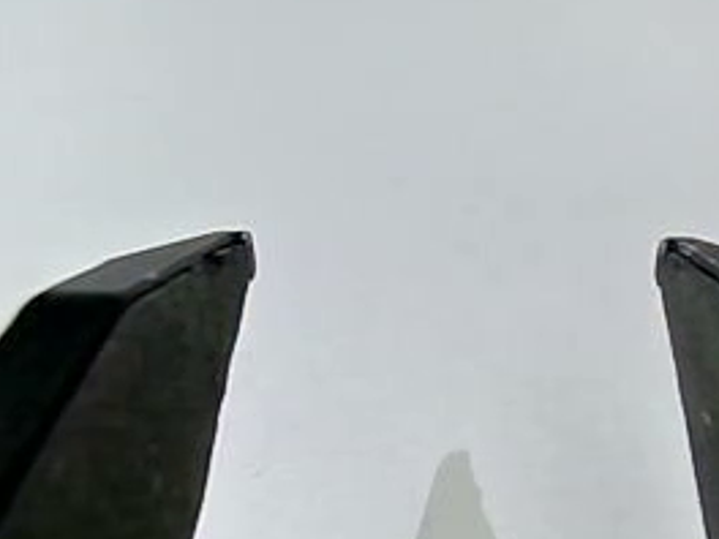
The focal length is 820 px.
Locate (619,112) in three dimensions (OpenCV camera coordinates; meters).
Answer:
(0.059, -0.035, 0.179)

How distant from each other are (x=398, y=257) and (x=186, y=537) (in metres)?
0.090

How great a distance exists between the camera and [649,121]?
176 millimetres

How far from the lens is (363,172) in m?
0.184

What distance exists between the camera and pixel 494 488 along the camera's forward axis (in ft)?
0.472

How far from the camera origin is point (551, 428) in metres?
0.147

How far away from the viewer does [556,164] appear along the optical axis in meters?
0.175

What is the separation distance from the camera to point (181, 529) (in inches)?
3.47

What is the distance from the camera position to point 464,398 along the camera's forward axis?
153 mm

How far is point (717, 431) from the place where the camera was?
0.264 ft

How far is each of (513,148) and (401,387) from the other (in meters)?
0.060

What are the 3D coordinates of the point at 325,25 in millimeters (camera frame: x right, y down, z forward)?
(-8, -62, 209)

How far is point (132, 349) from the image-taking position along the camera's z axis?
0.246ft

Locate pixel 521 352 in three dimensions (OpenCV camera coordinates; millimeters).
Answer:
(31, 16, 155)
